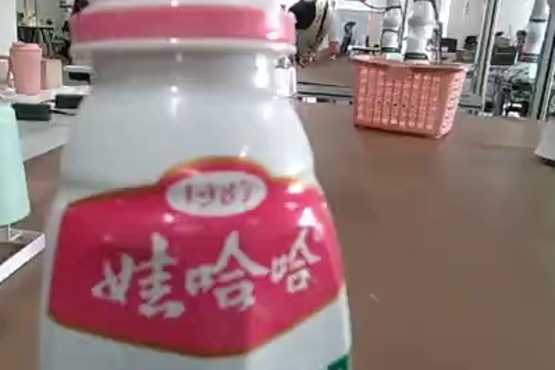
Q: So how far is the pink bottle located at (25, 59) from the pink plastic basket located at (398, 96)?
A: 109.4 cm
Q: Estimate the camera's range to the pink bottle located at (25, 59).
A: 161.9 cm
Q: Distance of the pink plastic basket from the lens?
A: 133.7 cm
